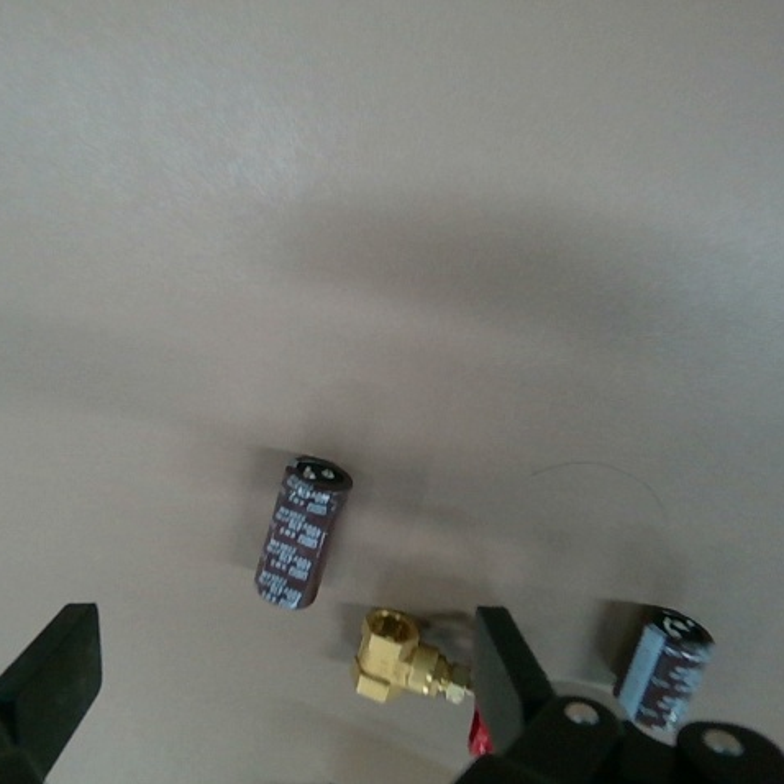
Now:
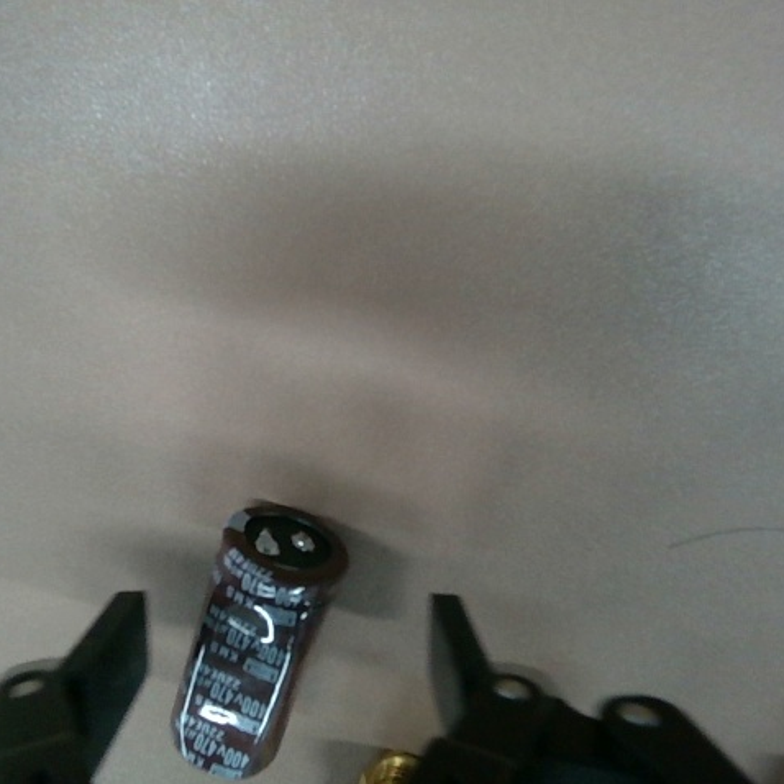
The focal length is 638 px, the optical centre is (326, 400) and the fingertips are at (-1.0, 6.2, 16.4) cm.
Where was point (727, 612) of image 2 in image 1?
[567, 512]
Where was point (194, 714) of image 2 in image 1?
[269, 571]
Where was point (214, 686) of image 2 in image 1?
[281, 553]
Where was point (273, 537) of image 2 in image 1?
[312, 470]
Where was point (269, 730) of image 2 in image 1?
[311, 580]
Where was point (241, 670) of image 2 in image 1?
[297, 542]
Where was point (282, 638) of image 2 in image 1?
[320, 522]
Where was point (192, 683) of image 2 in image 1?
[268, 552]
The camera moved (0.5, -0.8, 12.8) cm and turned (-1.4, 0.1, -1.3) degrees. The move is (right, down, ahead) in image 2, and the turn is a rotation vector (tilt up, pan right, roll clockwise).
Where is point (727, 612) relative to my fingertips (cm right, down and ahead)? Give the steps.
Match in image 1: (567, 512)
Lens distortion: small
Corrected for the turn = (567, 512) rotated by (1.4, -0.1, 1.3) degrees = (562, 501)
Disparity in x = 562 - 727 = -165 px
Pixels from centre = 562 - 326 = 236 px
Depth = (focal length * move right - pixels from centre * move ahead) / disparity = (638 * 0.5 - 236 * 12.8) / (-165) = (319 - 3020.8) / (-165) = -2701.8 / (-165) = 16.4 cm
Right of the camera = (x - centre x) * depth / focal length = (727 - 326) * 16.4 / 638 = 10.3 cm
Down from the camera = (y - centre y) * depth / focal length = (612 - 400) * 16.4 / 638 = 5.4 cm
Offset = (right, down, depth) - fingertips = (10.3, 5.4, 16.4) - (-1.0, 6.2, 16.4) = (11.3, -0.8, 0.0) cm
Would closing now pinch that exact spot? no
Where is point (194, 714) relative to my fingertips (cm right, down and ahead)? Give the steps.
Match in image 1: (269, 571)
Lens distortion: small
Corrected for the turn = (269, 571) rotated by (1.4, -0.1, 1.3) degrees = (265, 553)
Disparity in y = 553 - 714 = -161 px
Pixels from centre = 553 - 400 = 153 px
Depth = (focal length * move down - pixels from centre * move ahead) / disparity = (638 * (-0.8) - 153 * 12.8) / (-161) = (-510.4 - 1958.4) / (-161) = -2468.8 / (-161) = 15.3 cm
Right of the camera = (x - centre x) * depth / focal length = (194 - 326) * 15.3 / 638 = -3.2 cm
Down from the camera = (y - centre y) * depth / focal length = (714 - 400) * 15.3 / 638 = 7.5 cm
Offset = (right, down, depth) - fingertips = (-3.2, 7.5, 15.3) - (-1.0, 6.2, 16.4) = (-2.2, 1.3, -1.1) cm
Would closing now pinch that exact spot? maybe
